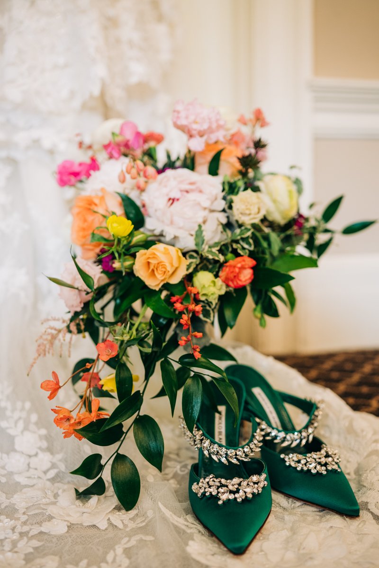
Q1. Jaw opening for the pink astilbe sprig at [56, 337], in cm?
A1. 5.6 centimeters

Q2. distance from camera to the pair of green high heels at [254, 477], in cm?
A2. 59.8 centimeters

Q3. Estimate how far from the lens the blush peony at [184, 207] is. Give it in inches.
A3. 26.3 inches

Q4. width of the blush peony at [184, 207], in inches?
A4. 4.2 inches

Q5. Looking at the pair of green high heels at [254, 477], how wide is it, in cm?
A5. 19.5 centimeters

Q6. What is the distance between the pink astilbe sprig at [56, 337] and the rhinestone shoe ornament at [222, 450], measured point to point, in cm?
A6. 24.2 centimeters

